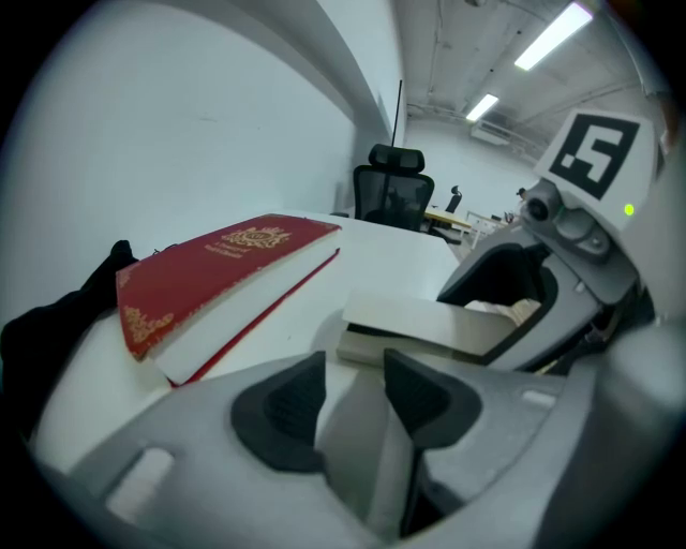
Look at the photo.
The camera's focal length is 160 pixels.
Which is farther out, the point at x=253, y=209 or the point at x=208, y=284?
=> The point at x=253, y=209.
Camera-wise, the point at x=433, y=133 or the point at x=317, y=204, which is closer?
=> The point at x=317, y=204.
Calculate the distance from the point at x=208, y=284 to the point at x=433, y=133.
=> Roughly 5014 mm.
Looking at this photo, what's the depth of the point at x=340, y=260?
=> Roughly 257 mm.
What is the depth value of the point at x=382, y=254?
=> Roughly 294 mm.
I need to know: is the point at x=255, y=310 over 300 mm from the camera? Answer yes or no.
=> No.
